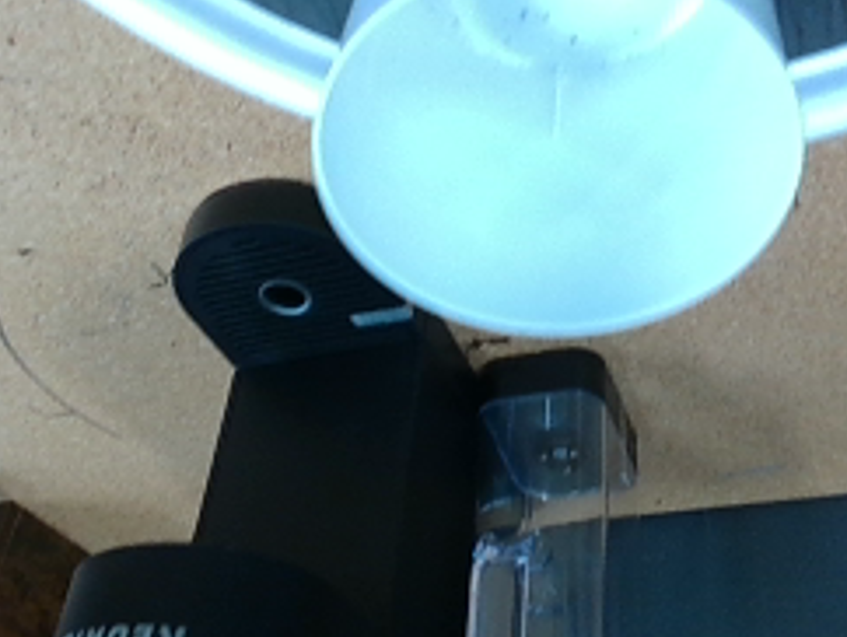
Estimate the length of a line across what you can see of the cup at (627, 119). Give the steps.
Real size ≈ 6.9 cm
Edge pixels: (316, 119), (799, 119)
Size in the image = 799 - 316 = 483 px
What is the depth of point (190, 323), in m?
0.64
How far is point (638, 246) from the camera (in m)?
0.19
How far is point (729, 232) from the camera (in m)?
0.17
